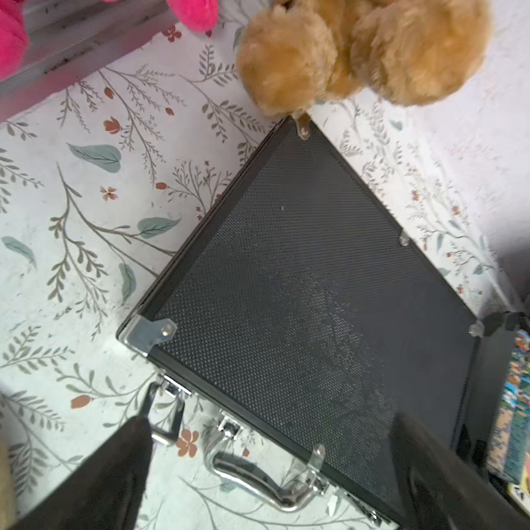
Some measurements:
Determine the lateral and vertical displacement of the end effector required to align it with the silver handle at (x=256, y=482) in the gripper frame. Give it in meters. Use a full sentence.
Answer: The alignment correction needed for the silver handle at (x=256, y=482) in the end effector's frame is 0.017 m left and 0.162 m down.
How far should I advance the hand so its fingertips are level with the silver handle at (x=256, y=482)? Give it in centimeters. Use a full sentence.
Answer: The approach depth from the fingertips to the silver handle at (x=256, y=482) is about 7.3 cm.
